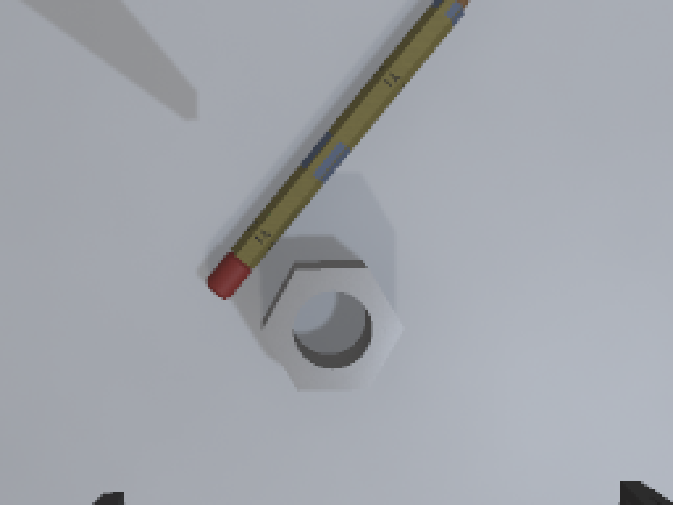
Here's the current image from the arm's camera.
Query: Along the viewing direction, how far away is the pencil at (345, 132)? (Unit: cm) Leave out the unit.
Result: 22.9
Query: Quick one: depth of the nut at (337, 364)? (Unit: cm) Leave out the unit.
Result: 23.0
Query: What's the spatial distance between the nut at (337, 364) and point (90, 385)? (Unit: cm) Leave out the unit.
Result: 7.0
